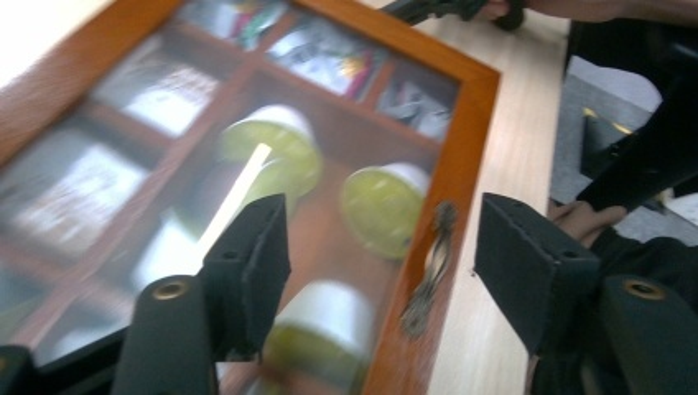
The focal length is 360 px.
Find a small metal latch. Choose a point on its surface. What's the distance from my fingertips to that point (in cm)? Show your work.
Where the fingertips would meet: at (379, 221), depth: about 11.4 cm
Small metal latch: at (428, 270), depth: about 15.4 cm
Ahead = object depth - fingertip depth = 15.4 - 11.4 = 4.0 cm
Right of the fingertips: about 2.5 cm
Down from the fingertips: about 2.4 cm
Total distance = sqrt(ahead^2 + right^2 + down^2) = sqrt(4.0^2 + 2.5^2 + 2.4^2) = 5.3 cm
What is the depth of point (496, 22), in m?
0.353
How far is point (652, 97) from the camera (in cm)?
164.2
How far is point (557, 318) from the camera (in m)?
0.071
